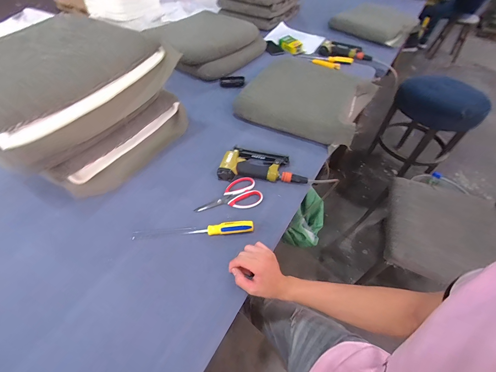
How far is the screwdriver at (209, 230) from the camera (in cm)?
58.1
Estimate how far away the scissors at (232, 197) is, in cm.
64.8
